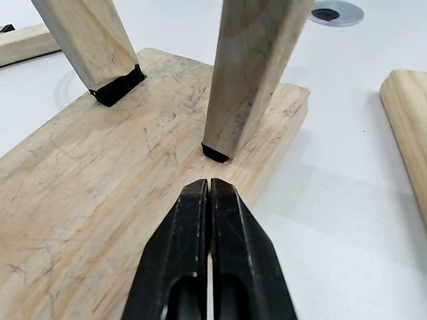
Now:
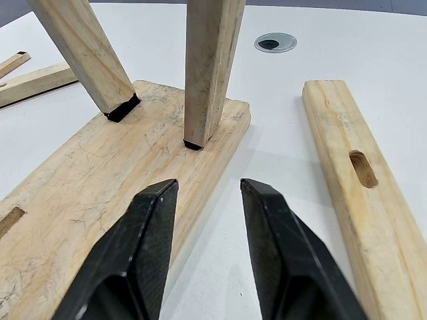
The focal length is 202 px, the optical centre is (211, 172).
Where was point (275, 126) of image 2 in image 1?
[340, 131]
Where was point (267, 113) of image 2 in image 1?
[326, 111]
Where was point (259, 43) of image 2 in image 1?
[313, 12]
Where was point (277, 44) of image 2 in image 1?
[337, 15]
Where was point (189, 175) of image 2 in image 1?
hidden
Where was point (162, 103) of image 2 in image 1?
[175, 82]
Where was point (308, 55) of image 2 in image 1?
[382, 34]
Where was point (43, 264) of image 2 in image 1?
out of view
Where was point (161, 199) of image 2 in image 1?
on the gripper
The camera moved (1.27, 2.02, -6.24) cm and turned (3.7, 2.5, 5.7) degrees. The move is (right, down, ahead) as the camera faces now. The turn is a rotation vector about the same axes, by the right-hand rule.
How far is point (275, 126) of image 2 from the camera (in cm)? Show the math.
In image 1: (340, 131)
Lens distortion: small
With the camera's turn undone = (340, 131) rotated by (-3.7, -2.5, -5.7) degrees = (323, 134)
Shift in x = 323 - 275 = 48 px
Pixels from centre = 323 - 211 = 112 px
Depth = (focal length * move right - pixels from centre * move ahead) / shift = (202 * 1.27 - 112 * (-6.24)) / 48 = (256.54 - (-698.88)) / 48 = 955.42 / 48 = 19.9 cm
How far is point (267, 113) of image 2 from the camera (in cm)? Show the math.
In image 1: (326, 111)
Lens distortion: small
With the camera's turn undone = (326, 111) rotated by (-3.7, -2.5, -5.7) degrees = (307, 116)
Shift in x = 307 - 267 = 40 px
Pixels from centre = 307 - 211 = 96 px
Depth = (focal length * move right - pixels from centre * move ahead) / shift = (202 * 1.27 - 96 * (-6.24)) / 40 = (256.54 - (-599.04)) / 40 = 855.58 / 40 = 21.4 cm
